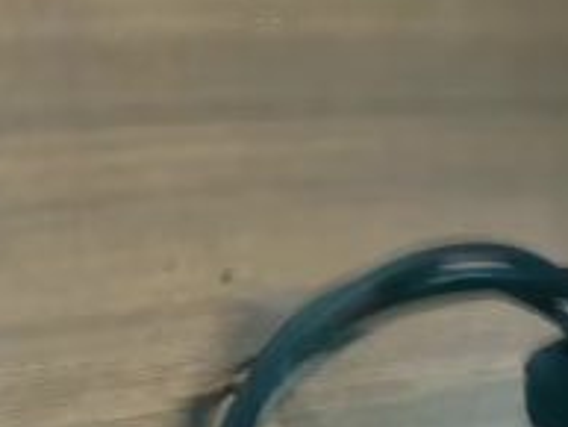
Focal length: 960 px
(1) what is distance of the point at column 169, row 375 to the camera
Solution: 43.0 cm, roughly.
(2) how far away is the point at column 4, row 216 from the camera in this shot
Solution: Roughly 43.9 cm from the viewpoint.
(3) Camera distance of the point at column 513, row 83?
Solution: It's 56.0 cm away.
